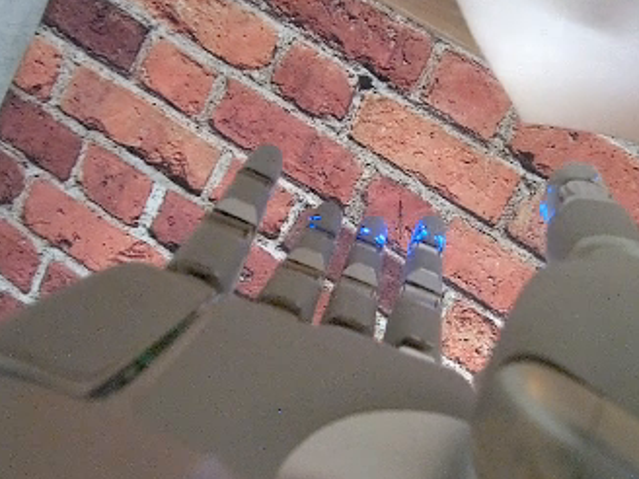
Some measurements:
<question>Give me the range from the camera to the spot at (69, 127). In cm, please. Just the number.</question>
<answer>54.8</answer>
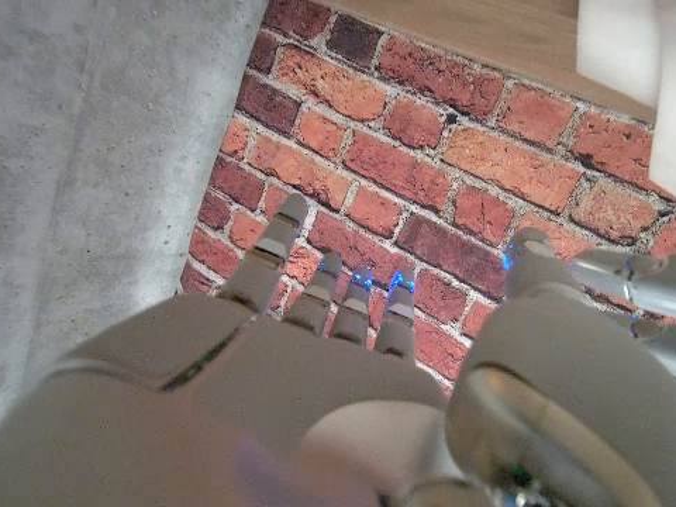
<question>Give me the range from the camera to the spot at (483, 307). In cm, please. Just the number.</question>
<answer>44.7</answer>
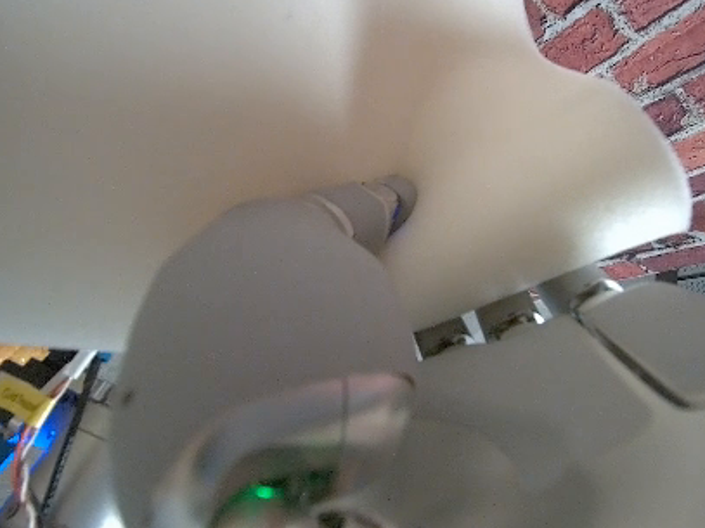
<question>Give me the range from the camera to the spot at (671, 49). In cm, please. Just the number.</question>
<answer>37.1</answer>
